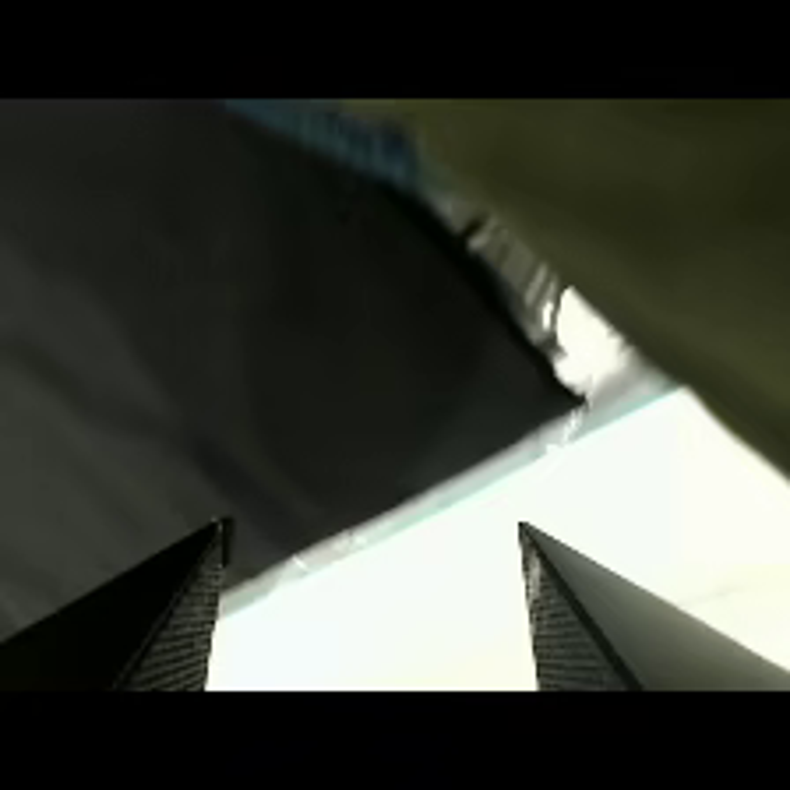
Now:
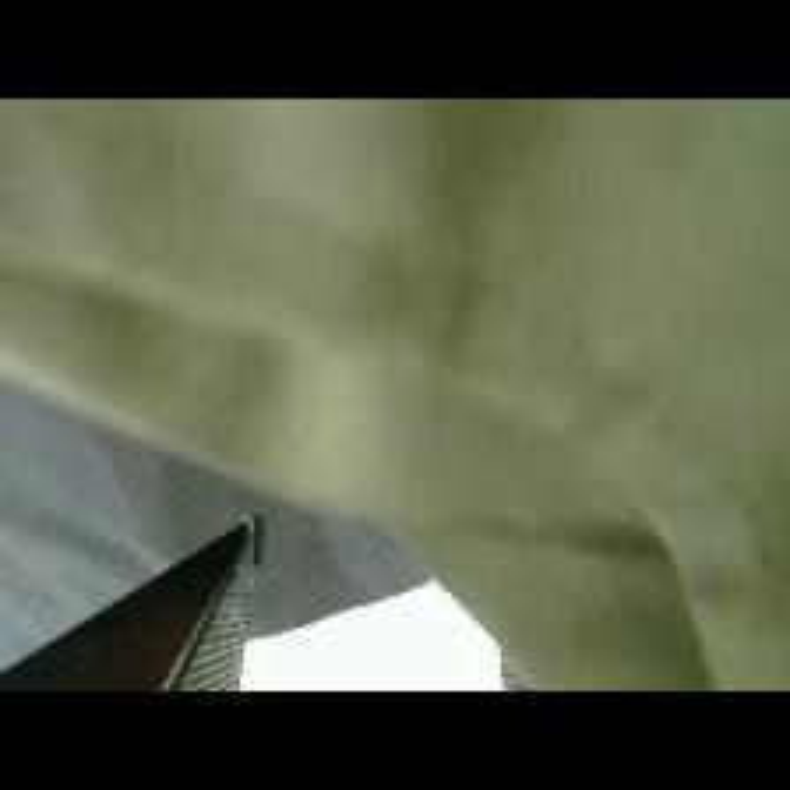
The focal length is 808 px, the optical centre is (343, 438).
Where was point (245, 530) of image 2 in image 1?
on the gripper
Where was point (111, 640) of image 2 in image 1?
on the gripper
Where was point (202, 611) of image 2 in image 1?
on the gripper
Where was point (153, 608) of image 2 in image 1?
on the gripper
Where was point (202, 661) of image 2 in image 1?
on the gripper
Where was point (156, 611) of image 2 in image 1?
on the gripper
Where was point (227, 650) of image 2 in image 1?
on the gripper
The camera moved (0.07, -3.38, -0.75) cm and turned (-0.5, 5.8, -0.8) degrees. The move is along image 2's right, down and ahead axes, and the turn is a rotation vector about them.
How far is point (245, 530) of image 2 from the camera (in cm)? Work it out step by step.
Match in image 1: it moves with the camera, so can't triangulate
Estimated depth ≈ 15.9 cm
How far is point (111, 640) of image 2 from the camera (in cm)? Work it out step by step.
Match in image 1: it moves with the camera, so can't triangulate
Estimated depth ≈ 11.2 cm
